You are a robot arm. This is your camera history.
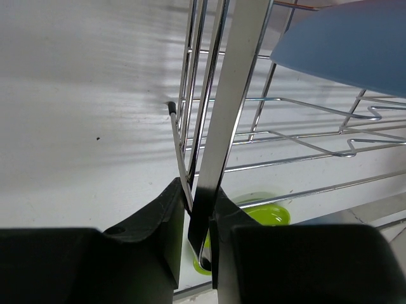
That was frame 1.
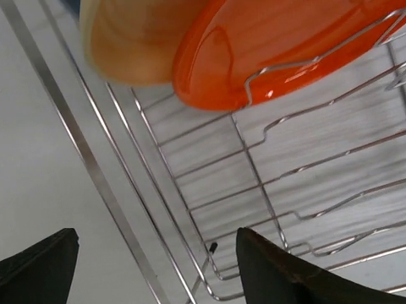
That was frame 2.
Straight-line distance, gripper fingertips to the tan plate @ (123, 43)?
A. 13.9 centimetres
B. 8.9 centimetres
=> B
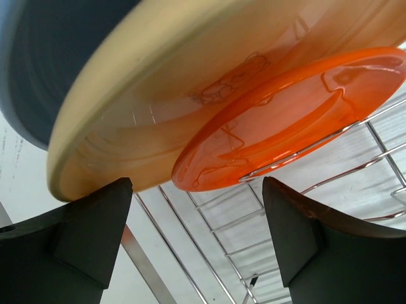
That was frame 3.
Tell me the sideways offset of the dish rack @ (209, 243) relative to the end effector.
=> right 1.2 centimetres
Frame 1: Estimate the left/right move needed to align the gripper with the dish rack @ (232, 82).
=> right 1.5 centimetres
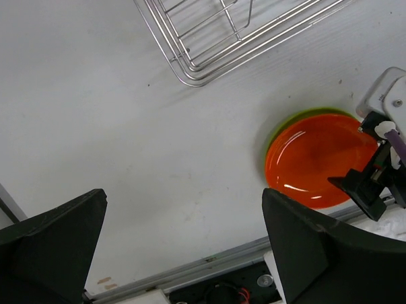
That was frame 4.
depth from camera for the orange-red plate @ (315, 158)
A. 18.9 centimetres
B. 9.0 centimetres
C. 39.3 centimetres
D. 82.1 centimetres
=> C
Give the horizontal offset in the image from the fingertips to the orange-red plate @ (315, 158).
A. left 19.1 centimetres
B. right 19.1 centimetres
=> B
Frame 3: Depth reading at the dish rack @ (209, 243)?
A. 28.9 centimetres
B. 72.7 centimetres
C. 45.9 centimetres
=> A
